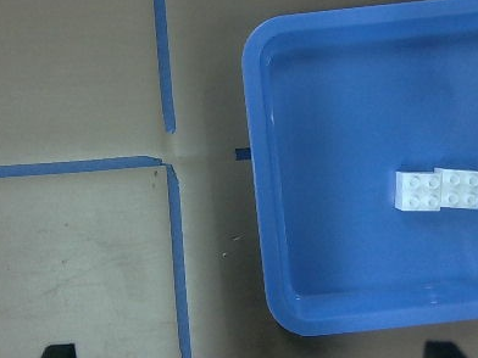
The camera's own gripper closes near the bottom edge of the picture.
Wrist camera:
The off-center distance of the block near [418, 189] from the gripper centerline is 16.4 centimetres to the right.
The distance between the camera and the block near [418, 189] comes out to 47.7 centimetres.
